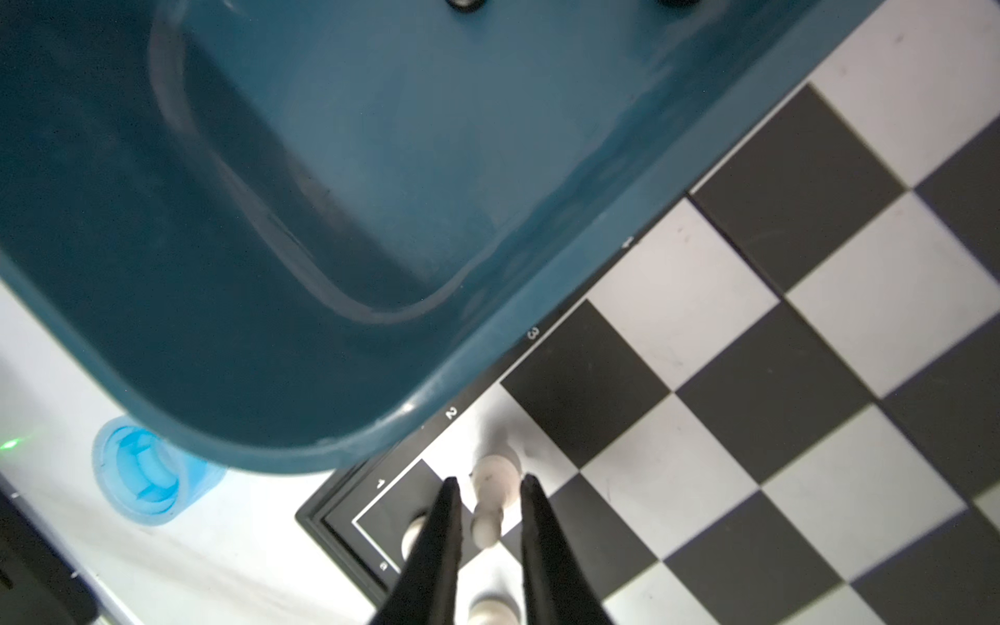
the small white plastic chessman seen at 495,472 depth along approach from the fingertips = 1 centimeter.
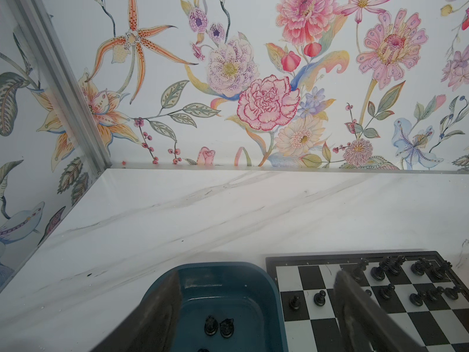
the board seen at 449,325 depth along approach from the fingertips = 9 centimeters.
